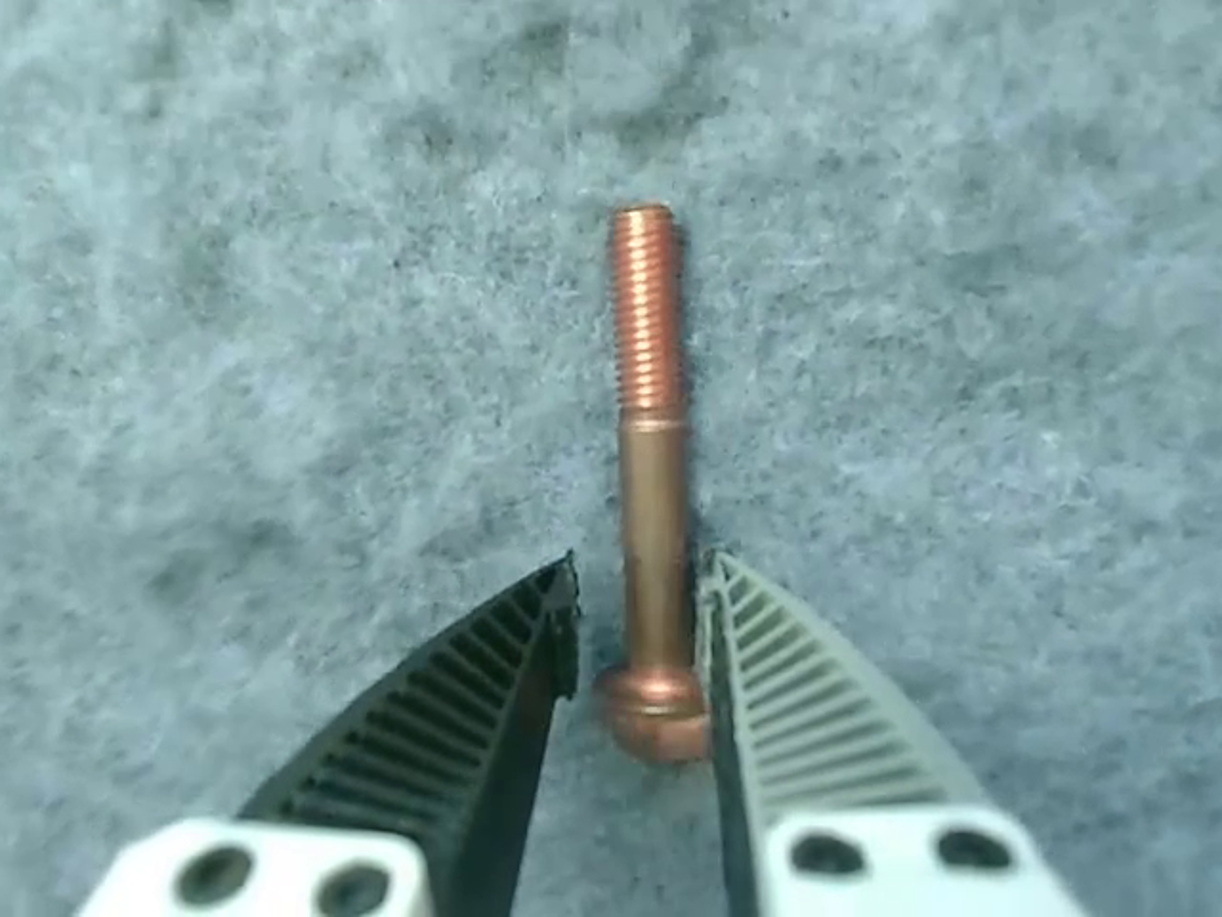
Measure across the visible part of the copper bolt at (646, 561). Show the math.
Actual size ≈ 7.7 cm
Edges: (628, 206), (657, 761)
Size in pixels = √((657 − 628)² + (761 − 206)²) = 556 px
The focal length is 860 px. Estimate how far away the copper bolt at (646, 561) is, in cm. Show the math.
Distance = focal length × actual size ÷ size in pixels = 860 × 7.7 ÷ 556 = 11.9 cm
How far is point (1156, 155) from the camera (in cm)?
12.0
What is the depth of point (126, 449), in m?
0.123
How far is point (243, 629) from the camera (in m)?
0.126
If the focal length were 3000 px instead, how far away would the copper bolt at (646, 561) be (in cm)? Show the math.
Distance = focal length × actual size ÷ size in pixels = 3000 × 7.7 ÷ 556 = 41.5 cm
